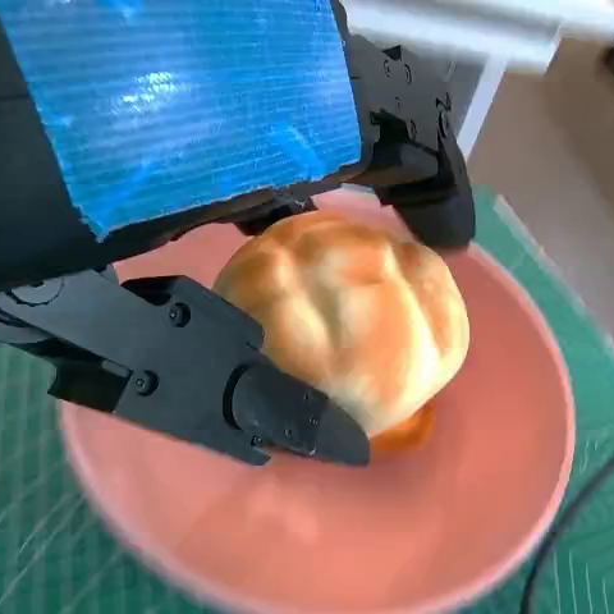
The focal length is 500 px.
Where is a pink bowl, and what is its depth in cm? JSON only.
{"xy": [416, 531], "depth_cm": 19.9}
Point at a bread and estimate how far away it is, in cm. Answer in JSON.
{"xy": [358, 307], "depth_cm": 13.2}
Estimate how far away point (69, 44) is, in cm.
5.0
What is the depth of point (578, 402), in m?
0.330
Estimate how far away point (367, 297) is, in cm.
13.3
